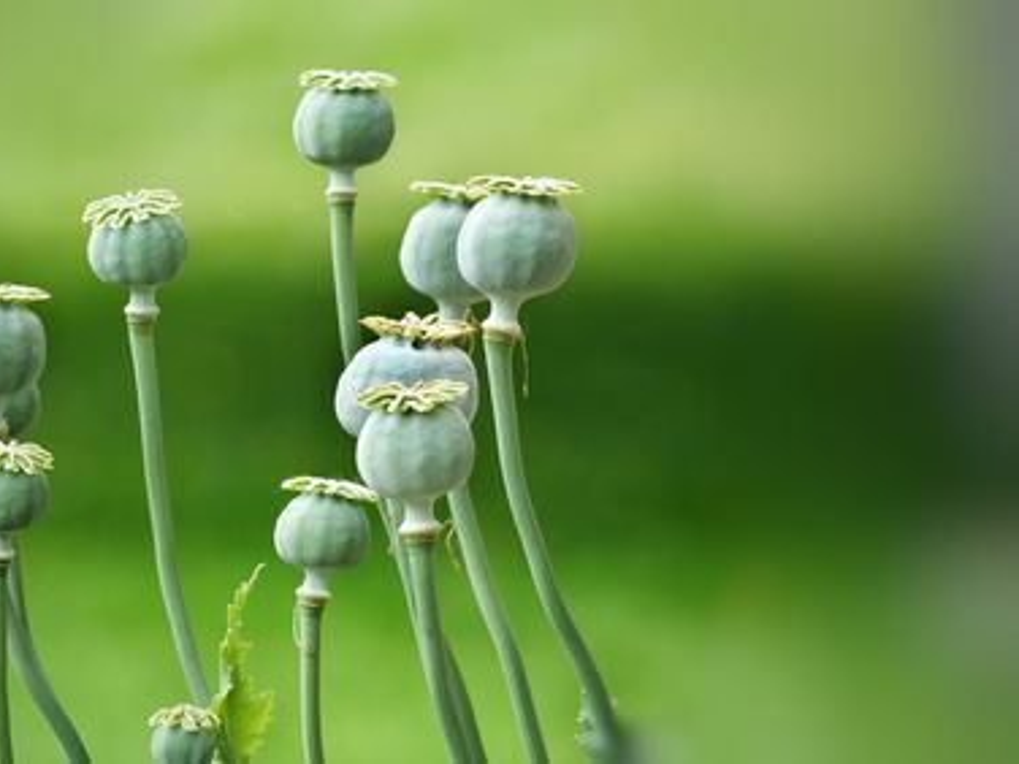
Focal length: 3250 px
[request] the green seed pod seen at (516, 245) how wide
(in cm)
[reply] 3.3 centimeters.
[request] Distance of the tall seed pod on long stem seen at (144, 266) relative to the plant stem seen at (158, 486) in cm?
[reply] 7.9 centimeters.
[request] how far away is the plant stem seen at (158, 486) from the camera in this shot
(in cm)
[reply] 104.0 centimeters.
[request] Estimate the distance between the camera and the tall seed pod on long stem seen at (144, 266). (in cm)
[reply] 100.1 centimeters.
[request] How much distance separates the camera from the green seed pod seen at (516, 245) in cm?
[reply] 93.5 centimeters.
